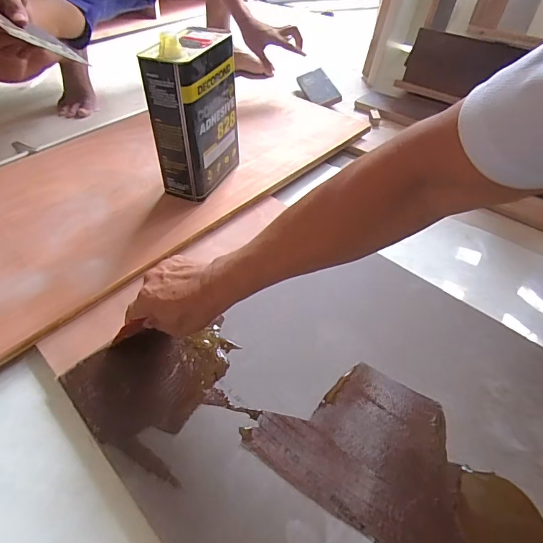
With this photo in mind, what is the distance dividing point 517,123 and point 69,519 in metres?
0.533

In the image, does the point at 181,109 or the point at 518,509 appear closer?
the point at 518,509

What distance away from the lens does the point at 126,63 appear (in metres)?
1.557

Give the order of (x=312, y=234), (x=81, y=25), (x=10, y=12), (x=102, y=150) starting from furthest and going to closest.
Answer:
(x=81, y=25), (x=102, y=150), (x=10, y=12), (x=312, y=234)

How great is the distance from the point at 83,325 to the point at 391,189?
0.464m

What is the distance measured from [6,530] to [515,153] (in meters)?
0.562

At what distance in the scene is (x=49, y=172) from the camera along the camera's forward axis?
80.0 cm

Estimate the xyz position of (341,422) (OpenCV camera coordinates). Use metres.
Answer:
(0.082, 0.177, 0.478)

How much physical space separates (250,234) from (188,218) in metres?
0.116

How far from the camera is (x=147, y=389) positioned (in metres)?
0.501

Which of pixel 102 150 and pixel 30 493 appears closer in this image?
pixel 30 493

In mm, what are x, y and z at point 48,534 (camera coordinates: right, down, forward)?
(-230, 270, 418)

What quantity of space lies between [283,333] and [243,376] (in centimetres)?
8.5

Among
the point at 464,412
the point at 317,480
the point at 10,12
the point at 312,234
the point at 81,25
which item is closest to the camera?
the point at 312,234

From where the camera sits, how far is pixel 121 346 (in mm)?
543

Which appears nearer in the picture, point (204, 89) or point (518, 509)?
point (518, 509)

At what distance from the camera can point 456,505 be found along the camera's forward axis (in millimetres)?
419

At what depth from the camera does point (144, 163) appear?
2.763ft

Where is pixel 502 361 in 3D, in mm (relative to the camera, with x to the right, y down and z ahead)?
(299, 115, 528)

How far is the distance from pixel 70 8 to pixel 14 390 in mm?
906

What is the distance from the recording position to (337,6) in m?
1.968

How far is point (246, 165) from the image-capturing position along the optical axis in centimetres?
84.8

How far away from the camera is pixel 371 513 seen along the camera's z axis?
41.2cm
